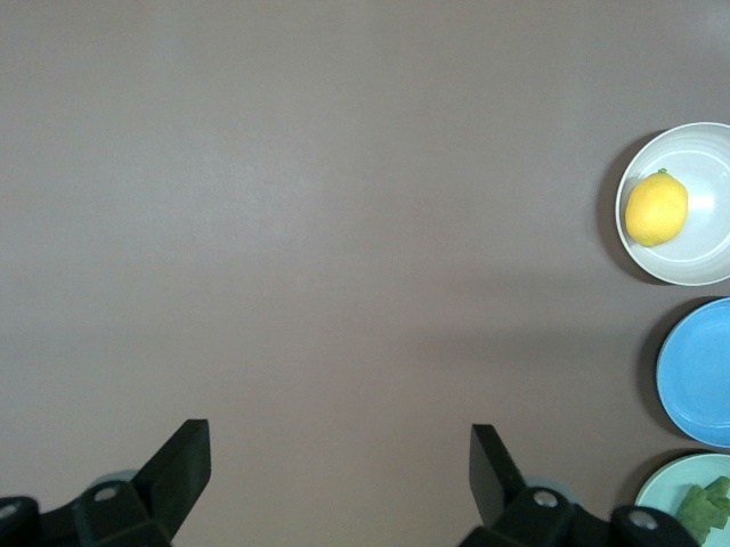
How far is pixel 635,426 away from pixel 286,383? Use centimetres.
47.4 cm
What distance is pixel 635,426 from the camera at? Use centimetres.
59.0 cm
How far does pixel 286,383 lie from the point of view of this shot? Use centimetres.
59.8 cm
